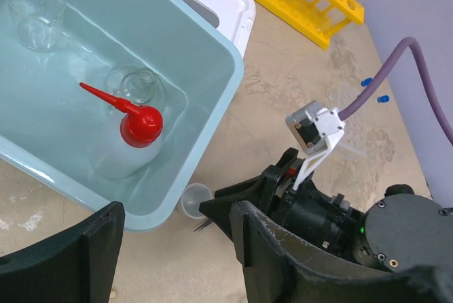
Q: If the gripper must move away from the bottle at pixel (130, 144), should it shift right or left in this view?
A: Right
Q: Which sideways error, right or left from the camera's view, does the gripper have when the bottle at pixel (130, 144) is the reference?
A: Right
